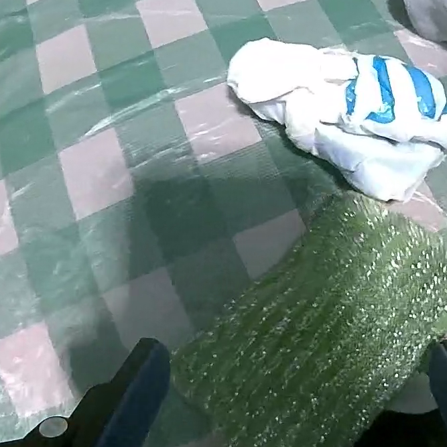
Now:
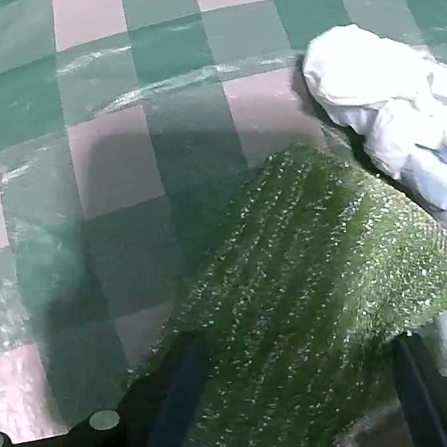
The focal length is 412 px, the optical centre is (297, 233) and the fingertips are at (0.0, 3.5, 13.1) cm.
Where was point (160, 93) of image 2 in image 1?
[127, 116]
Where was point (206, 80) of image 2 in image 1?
[162, 101]
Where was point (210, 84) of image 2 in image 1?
[165, 104]
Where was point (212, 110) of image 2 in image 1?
[168, 124]
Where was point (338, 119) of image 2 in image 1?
[263, 115]
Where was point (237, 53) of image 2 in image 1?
[184, 77]
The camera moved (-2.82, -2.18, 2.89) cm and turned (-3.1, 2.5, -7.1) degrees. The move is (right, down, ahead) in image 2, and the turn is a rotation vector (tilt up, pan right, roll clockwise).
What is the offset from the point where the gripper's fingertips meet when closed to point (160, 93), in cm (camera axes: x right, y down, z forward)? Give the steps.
In image 1: (127, 116)
Lens distortion: too large to triangulate
Estimated depth ≈ 13.6 cm
Right of the camera ≈ -4.9 cm
Down from the camera ≈ -5.0 cm
Offset = (right, down, depth) − fingertips = (-4.9, -5.0, 13.6) − (0.0, 3.5, 13.1) = (-4.9, -8.5, 0.5) cm
If I closed now, would that point be between the fingertips? no
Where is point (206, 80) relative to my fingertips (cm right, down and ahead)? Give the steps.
In image 1: (162, 101)
Lens distortion: too large to triangulate
Estimated depth ≈ 14.0 cm
Right of the camera ≈ -3.3 cm
Down from the camera ≈ -5.6 cm
Offset = (right, down, depth) − fingertips = (-3.3, -5.6, 14.0) − (0.0, 3.5, 13.1) = (-3.3, -9.1, 0.9) cm
If I closed now, would that point be between the fingertips? no
